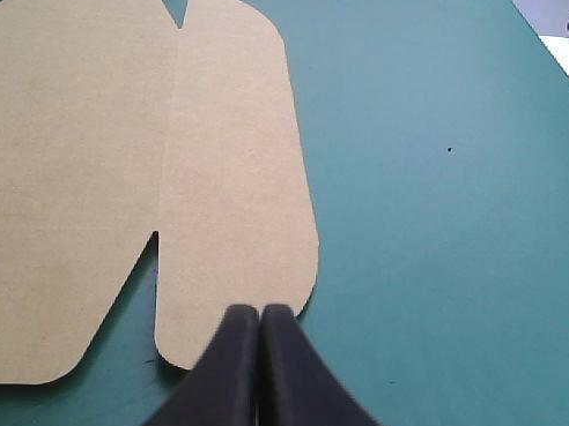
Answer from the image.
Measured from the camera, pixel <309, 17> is 61 cm away.
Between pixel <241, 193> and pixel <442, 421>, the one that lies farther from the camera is pixel <241, 193>.
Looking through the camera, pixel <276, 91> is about 49 cm away.
